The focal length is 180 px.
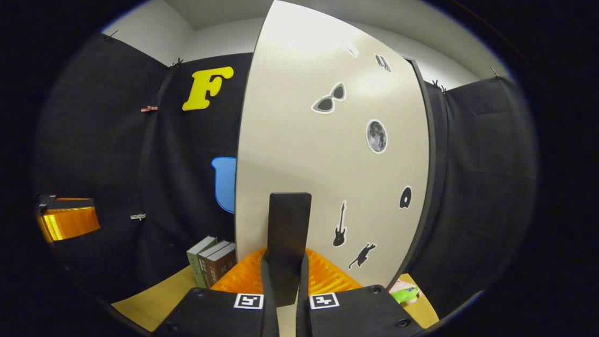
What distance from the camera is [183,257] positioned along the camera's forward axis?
0.682m

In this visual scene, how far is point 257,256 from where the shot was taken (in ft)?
0.395

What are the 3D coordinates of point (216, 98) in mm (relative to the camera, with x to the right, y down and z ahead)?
(-402, -400, 709)

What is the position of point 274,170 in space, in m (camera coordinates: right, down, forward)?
(-0.020, 0.002, 0.141)

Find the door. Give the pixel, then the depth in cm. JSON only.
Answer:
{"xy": [332, 151], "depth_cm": 16.1}

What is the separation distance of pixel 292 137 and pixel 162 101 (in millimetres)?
1027

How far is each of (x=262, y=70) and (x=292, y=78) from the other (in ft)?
0.102

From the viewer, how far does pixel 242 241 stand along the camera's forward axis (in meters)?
0.128

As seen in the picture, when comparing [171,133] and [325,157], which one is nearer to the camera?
[325,157]

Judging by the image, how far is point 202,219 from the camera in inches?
27.07

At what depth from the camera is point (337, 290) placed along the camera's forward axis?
73 mm

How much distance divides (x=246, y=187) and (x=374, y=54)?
0.874 ft

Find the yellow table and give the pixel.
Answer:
[155, 300]

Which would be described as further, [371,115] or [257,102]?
[371,115]

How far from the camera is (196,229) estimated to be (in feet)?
2.248

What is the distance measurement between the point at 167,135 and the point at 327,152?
0.890 meters

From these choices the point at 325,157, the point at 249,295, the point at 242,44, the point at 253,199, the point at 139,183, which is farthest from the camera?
the point at 242,44

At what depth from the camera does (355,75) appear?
0.566ft

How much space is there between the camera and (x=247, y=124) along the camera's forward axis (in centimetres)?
13.4
